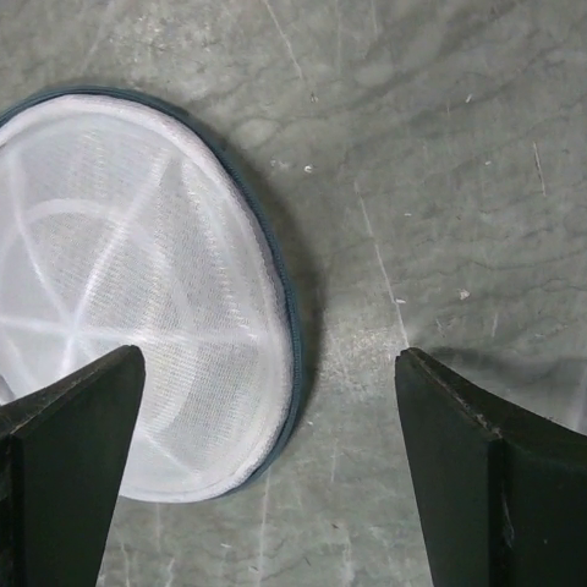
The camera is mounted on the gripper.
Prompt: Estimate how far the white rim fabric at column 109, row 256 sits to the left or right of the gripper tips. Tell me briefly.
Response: Around 5.5 centimetres to the left.

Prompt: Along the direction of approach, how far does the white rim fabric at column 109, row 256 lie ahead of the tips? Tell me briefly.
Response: Around 4.1 centimetres to go.

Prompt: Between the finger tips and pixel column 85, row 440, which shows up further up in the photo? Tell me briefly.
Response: The finger tips are further up in the photo.

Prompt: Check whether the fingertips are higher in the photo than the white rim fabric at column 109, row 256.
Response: No.

